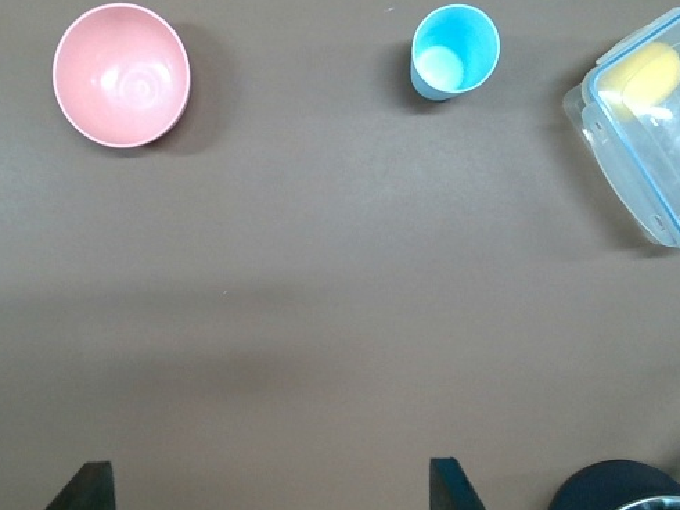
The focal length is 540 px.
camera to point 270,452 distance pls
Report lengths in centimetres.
59.5 centimetres.
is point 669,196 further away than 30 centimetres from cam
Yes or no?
yes
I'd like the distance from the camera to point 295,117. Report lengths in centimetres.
56.8 centimetres from the camera.
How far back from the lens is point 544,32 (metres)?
It's 0.564 metres away.
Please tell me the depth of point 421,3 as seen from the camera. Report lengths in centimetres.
Estimated at 56.1 centimetres.
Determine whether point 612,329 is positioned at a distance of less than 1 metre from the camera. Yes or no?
yes
